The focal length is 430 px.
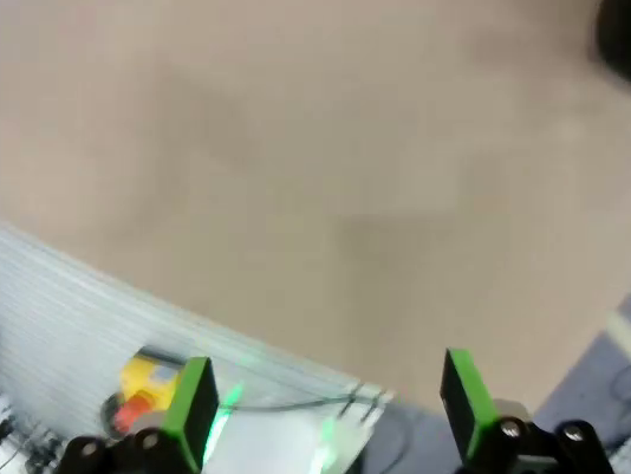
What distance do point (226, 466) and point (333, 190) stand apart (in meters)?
0.38

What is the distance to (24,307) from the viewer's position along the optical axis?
593 mm

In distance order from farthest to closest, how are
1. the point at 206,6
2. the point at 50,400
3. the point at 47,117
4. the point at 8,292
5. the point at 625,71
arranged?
1. the point at 50,400
2. the point at 8,292
3. the point at 47,117
4. the point at 206,6
5. the point at 625,71

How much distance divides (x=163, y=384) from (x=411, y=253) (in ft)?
1.27

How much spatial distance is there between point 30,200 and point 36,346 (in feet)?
1.49

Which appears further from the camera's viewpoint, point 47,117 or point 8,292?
point 8,292

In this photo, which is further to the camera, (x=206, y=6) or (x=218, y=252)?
(x=218, y=252)

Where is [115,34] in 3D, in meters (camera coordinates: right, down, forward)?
(-0.137, -0.137, 0.248)

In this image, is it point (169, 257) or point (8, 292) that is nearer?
point (169, 257)

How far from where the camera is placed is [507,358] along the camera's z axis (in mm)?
296

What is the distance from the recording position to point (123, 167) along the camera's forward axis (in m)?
0.29

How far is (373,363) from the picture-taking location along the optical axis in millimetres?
318

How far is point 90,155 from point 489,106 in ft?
0.91

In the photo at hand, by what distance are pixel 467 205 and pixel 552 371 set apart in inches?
6.43

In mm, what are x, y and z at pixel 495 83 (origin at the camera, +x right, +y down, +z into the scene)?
(103, -88, 220)

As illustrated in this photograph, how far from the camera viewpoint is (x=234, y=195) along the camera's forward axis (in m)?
0.28

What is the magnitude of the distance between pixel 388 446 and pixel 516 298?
1553 millimetres

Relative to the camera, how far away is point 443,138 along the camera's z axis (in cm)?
24.0

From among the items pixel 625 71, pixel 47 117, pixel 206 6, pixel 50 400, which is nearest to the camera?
pixel 625 71

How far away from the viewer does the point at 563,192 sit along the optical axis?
0.24 m

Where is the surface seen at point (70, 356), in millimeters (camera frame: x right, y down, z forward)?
(-406, 196, 612)

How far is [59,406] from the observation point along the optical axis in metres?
0.69

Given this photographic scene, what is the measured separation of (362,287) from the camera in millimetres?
292
